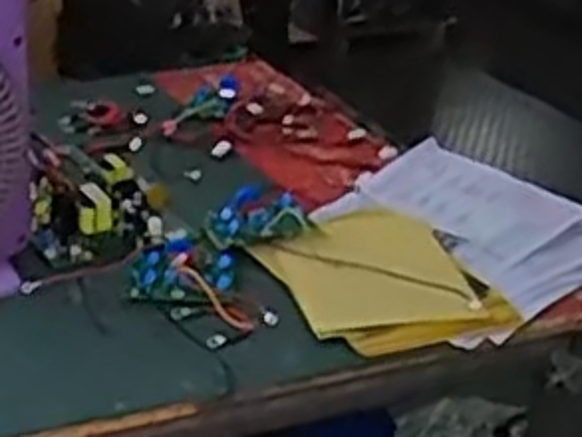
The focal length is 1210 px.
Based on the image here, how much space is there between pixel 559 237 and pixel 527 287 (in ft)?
0.321

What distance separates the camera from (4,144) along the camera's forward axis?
1010 millimetres

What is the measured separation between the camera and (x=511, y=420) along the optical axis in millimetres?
2146

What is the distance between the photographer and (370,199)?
4.219ft

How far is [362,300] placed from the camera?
42.68 inches

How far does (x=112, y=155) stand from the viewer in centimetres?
127.8

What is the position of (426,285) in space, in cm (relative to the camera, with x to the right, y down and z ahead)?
(12.2, 6.1, 111.4)

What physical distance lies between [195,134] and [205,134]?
0.56 inches

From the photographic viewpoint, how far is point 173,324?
1.054m

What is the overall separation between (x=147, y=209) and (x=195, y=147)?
0.719 feet

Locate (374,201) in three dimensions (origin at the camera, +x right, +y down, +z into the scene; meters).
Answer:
(0.087, -0.017, 1.286)

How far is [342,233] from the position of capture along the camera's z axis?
117.1cm

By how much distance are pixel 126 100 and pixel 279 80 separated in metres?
0.198

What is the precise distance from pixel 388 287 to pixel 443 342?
0.080 metres

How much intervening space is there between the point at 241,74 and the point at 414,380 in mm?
626

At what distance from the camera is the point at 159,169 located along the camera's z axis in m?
1.354

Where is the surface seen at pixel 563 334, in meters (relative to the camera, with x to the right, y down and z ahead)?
(0.246, 0.106, 1.126)

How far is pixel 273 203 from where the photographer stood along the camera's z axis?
1.207m
